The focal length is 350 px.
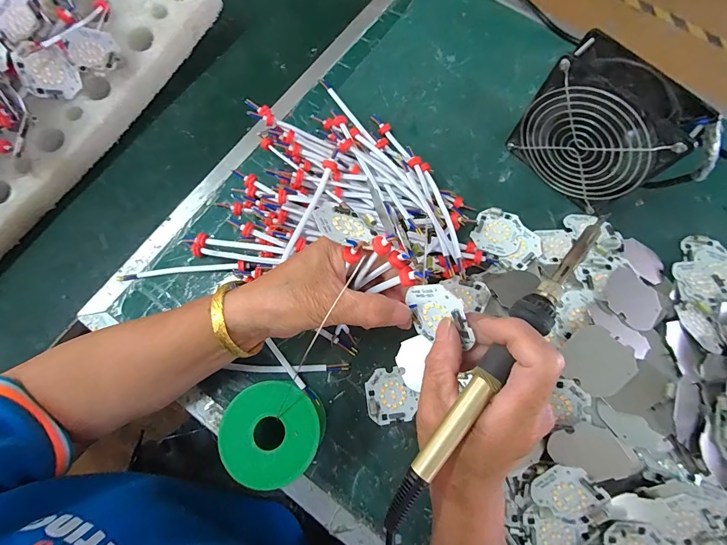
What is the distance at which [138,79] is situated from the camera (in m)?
0.364

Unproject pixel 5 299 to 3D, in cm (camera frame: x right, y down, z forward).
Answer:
(-34.8, 2.6, 34.2)

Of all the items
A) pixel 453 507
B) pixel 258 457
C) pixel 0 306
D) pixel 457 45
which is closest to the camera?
pixel 453 507

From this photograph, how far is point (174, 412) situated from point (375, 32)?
0.558 meters

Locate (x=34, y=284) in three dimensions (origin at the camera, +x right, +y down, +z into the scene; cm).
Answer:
(-32.5, 1.1, 34.7)

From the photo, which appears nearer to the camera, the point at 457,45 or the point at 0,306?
the point at 0,306

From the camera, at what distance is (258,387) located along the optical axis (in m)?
0.252

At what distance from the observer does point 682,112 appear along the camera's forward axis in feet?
0.888

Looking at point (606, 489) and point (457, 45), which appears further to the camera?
point (457, 45)

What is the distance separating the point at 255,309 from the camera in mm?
231

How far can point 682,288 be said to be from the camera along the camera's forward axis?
1.073 feet

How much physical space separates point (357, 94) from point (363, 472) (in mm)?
391

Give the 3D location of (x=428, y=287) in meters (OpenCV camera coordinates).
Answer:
(0.042, 0.010, 0.226)

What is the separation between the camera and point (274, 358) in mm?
317

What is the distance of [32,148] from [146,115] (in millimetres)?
110

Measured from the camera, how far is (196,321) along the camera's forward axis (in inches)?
9.61

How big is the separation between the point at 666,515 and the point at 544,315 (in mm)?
217

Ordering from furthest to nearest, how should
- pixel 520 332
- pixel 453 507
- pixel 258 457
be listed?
pixel 258 457
pixel 453 507
pixel 520 332

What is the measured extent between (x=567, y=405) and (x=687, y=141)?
0.699 ft

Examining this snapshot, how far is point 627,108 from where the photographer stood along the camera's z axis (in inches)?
10.59

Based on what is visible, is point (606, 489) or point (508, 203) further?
point (508, 203)

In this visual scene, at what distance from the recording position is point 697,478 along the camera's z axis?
10.41 inches

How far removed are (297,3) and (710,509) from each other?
24.93 inches
